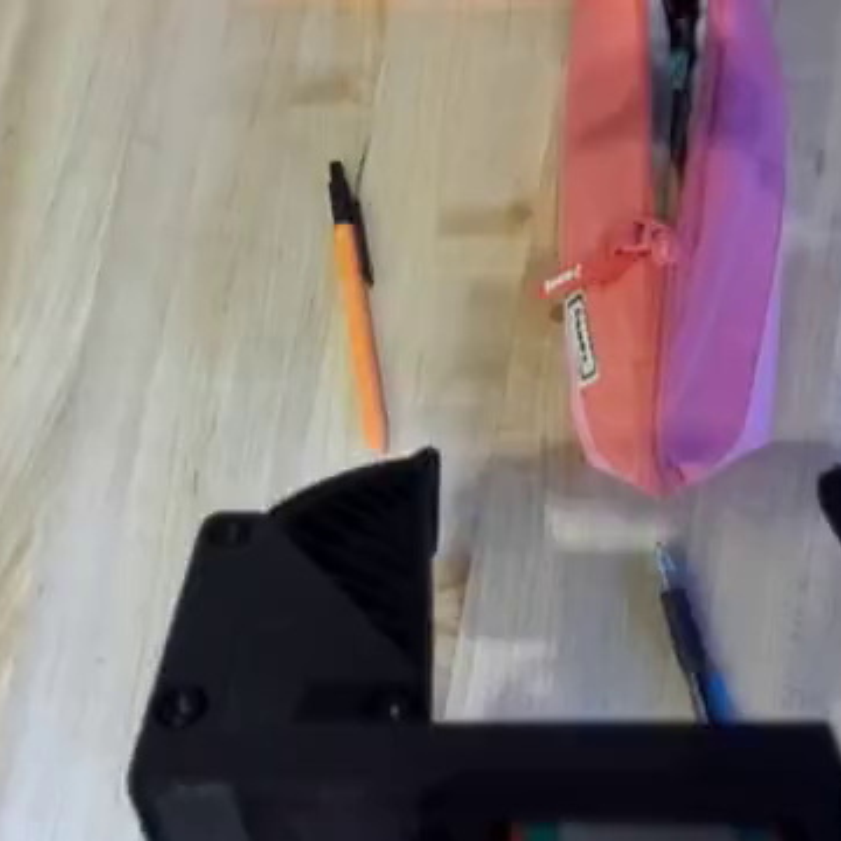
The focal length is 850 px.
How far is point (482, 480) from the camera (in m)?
0.389
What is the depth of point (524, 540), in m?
0.381
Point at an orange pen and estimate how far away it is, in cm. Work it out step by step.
Location: (349, 244)
Edges: (342, 166), (371, 449)
Apparent size = sqrt((371 - 342)^2 + (449 - 166)^2) = 284 px
Physical size: about 14.2 cm
Distance from the camera = focal length * physical size / apparent size = 850 * 14.2 / 284 = 42.5 cm
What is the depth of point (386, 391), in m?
0.406
